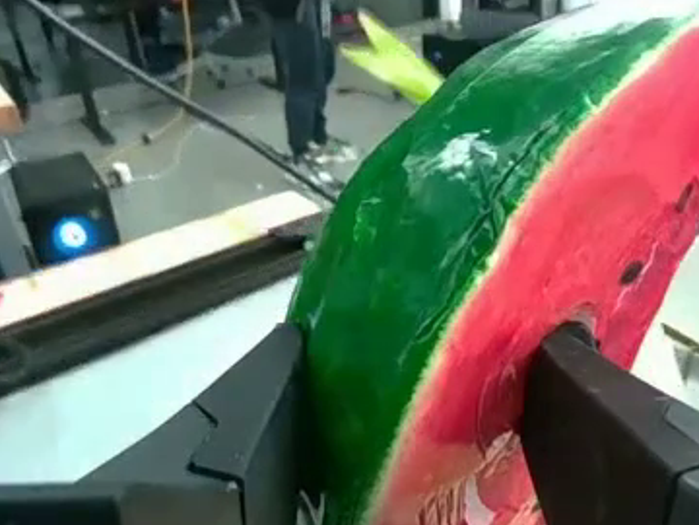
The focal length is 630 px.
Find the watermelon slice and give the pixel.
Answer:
(527, 273)

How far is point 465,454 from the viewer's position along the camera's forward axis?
0.086 m

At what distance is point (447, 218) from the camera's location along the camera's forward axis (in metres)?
0.075

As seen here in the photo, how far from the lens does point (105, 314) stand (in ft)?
1.598

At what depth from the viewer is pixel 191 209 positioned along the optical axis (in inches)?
110.09

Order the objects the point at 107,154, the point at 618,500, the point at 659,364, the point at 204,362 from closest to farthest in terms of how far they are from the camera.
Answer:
1. the point at 618,500
2. the point at 659,364
3. the point at 204,362
4. the point at 107,154

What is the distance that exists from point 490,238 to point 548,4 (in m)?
4.050

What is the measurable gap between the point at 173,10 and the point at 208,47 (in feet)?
1.118

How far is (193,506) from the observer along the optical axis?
0.051 metres

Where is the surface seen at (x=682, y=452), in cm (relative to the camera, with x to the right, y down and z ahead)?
(3.3, 1.9, 6.2)

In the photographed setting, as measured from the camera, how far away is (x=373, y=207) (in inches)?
3.33

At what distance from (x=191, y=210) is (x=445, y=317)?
2823mm

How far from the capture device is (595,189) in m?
0.082

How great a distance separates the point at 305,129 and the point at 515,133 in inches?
132.74

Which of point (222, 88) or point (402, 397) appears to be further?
point (222, 88)

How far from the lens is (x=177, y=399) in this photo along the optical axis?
0.410 metres

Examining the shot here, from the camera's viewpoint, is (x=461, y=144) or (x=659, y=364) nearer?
(x=461, y=144)

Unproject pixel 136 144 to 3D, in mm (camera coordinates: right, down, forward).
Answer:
(-1238, -687, 3701)
